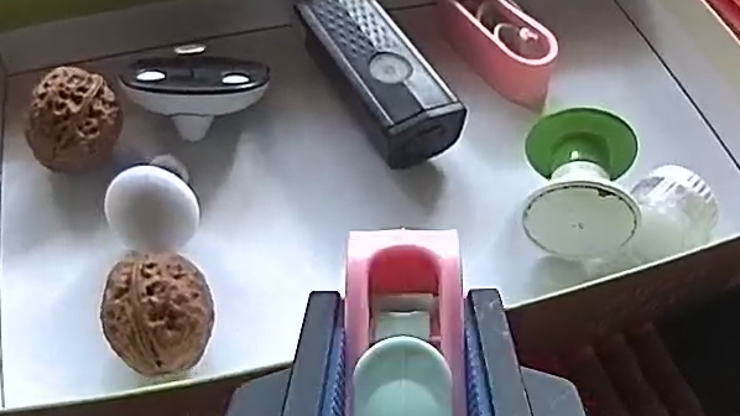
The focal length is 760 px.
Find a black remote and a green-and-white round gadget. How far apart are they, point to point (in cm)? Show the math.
Black remote: at (402, 102), depth ~ 22.1 cm
Green-and-white round gadget: at (582, 214), depth ~ 19.8 cm
Gap across the image ~ 5.6 cm
Depth gap = 22.1 - 19.8 = 2.3 cm
Straight-line distance = sqrt(gap across the image**2 + depth gap**2) = sqrt(5.6**2 + 2.3**2) = 6.1 cm
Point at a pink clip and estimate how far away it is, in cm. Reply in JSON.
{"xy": [493, 35], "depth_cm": 26.0}
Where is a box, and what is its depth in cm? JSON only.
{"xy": [286, 175], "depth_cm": 22.7}
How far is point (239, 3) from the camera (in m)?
0.26
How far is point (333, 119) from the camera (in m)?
0.24
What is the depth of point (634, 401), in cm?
18.4
